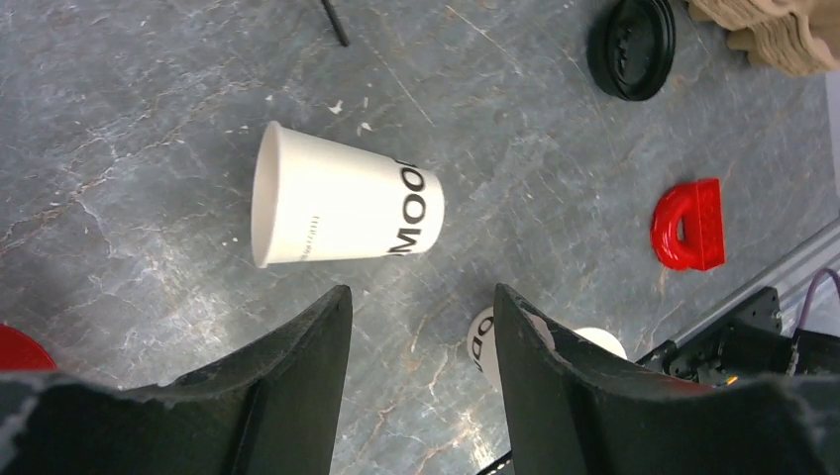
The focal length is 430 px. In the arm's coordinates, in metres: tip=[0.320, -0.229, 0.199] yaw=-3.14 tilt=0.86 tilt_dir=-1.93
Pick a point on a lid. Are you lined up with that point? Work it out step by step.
Lid: pixel (634, 34)
Going straight down, the gripper lands at: (349, 252)
Offset right in the picture ≈ 0.275 m
Offset up in the picture ≈ 0.181 m
Picture right, in the arm's axes = (cos(yaw), sin(yaw)) = (cos(-3.14), sin(-3.14)) = (-1.000, -0.002)
Picture up, in the arm's axes = (-sin(yaw), cos(yaw)) = (0.002, -1.000)
Move = offset right × picture right + offset up × picture up = 0.275 × (-1.000, -0.002) + 0.181 × (0.002, -1.000) = (-0.275, -0.182) m
New position = tip + move = (0.320, -0.229) + (-0.275, -0.182) = (0.045, -0.411) m
Distance to move = √((-0.275)² + (-0.182)²) = 0.330 m
Lined up (within 0.02 m)? 0.330 ≥ 0.02, so no
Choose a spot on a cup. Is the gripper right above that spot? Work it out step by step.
Cup: pixel (345, 205)
Going straight down, the gripper lands at: (349, 252)
Offset right in the picture ≈ -0.004 m
Offset up in the picture ≈ 0.029 m
Picture right, in the arm's axes = (cos(yaw), sin(yaw)) = (cos(-3.14), sin(-3.14)) = (-1.000, -0.002)
Picture up, in the arm's axes = (-sin(yaw), cos(yaw)) = (0.002, -1.000)
Move = offset right × picture right + offset up × picture up = -0.004 × (-1.000, -0.002) + 0.029 × (0.002, -1.000) = (0.004, -0.029) m
New position = tip + move = (0.320, -0.229) + (0.004, -0.029) = (0.324, -0.258) m
Distance to move = √(0.004² + (-0.029)²) = 0.029 m
Lined up (within 0.02 m)? 0.029 ≥ 0.02, so no
